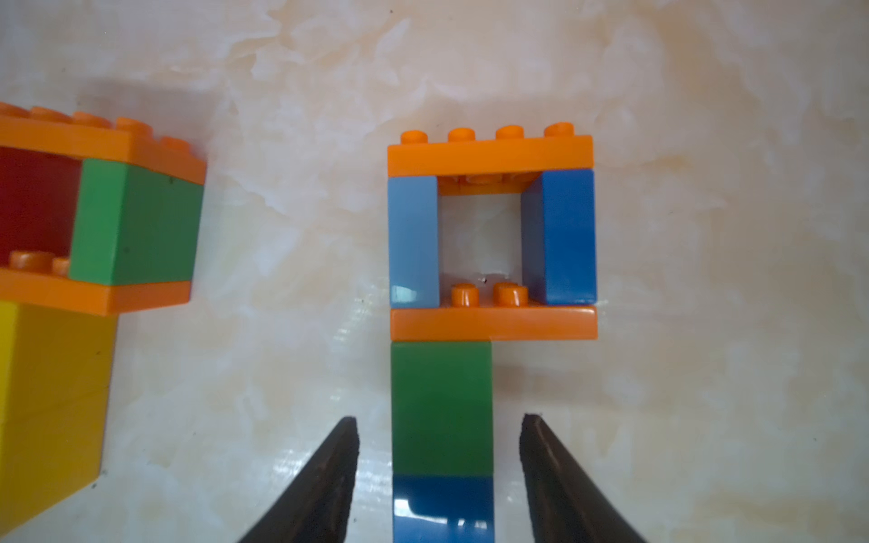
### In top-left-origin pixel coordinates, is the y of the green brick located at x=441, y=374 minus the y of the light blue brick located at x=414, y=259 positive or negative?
Positive.

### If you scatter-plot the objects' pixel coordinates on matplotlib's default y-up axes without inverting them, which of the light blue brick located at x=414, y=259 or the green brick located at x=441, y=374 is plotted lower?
The light blue brick.

